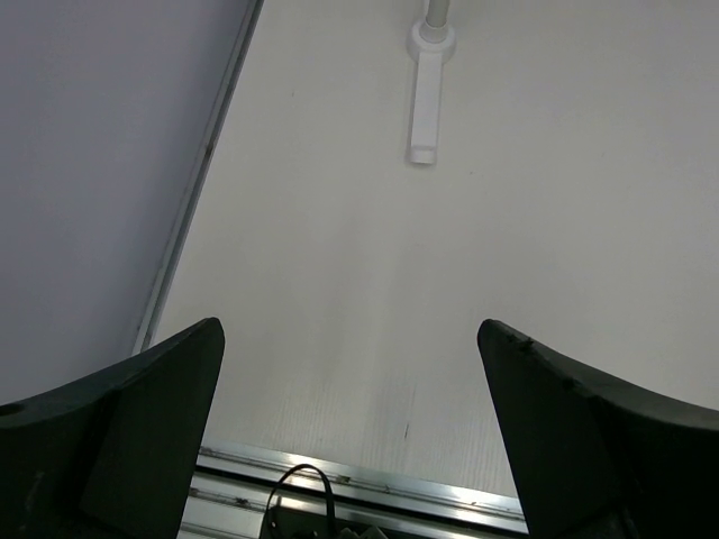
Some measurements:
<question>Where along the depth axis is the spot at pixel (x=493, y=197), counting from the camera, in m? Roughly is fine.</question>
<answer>roughly 0.51 m</answer>
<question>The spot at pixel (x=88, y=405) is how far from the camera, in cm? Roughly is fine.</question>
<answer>roughly 8 cm</answer>
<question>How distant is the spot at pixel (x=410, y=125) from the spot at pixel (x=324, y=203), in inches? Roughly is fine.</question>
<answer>roughly 6 in</answer>
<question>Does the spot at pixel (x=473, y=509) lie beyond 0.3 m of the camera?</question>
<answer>yep</answer>
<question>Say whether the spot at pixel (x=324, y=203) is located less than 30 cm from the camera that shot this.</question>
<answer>nope</answer>
